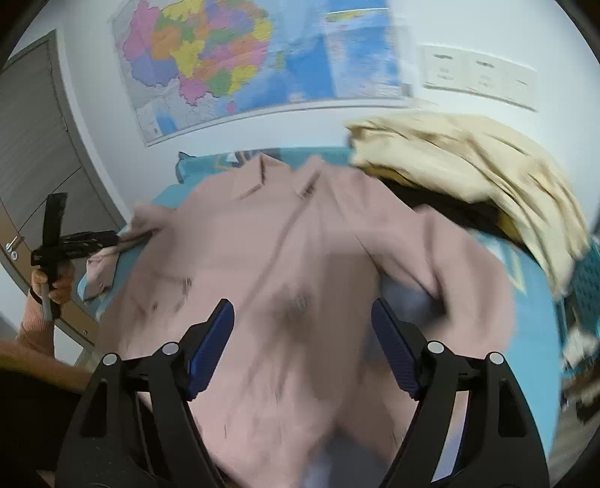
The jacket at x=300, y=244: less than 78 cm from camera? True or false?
True.
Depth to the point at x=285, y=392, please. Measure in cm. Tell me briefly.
Relative to the camera, the point at x=285, y=392 sits at a depth of 18.7 cm.
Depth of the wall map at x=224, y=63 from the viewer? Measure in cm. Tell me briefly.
Relative to the camera, the wall map at x=224, y=63 sits at a depth of 41.5 cm.
